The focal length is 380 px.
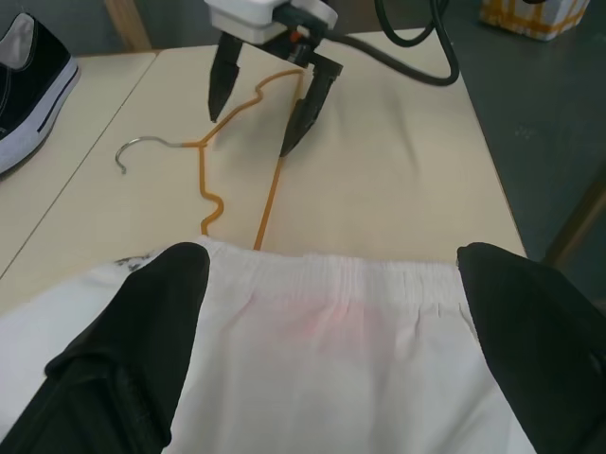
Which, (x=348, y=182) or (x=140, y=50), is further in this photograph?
(x=140, y=50)

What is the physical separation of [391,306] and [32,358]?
0.208 meters

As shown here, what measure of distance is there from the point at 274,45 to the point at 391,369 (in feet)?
0.714

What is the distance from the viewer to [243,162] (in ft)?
1.060

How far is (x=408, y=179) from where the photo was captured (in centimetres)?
29.1

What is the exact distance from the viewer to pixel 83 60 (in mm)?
500

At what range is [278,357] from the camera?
0.202 m

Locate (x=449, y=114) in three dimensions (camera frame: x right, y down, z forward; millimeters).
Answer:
(137, -106, 342)

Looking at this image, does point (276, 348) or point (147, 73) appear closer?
point (276, 348)

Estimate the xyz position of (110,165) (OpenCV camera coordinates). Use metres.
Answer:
(-0.176, -0.058, 0.340)

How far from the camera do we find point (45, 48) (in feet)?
1.449

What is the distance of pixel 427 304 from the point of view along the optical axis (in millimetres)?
208

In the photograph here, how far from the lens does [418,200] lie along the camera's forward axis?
0.906 ft

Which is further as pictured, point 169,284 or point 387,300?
point 387,300

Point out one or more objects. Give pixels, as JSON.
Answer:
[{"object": "wire hanger", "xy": [202, 170]}]

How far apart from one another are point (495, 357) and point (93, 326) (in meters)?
0.083

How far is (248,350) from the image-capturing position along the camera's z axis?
20.6 centimetres

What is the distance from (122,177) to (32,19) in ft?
0.938
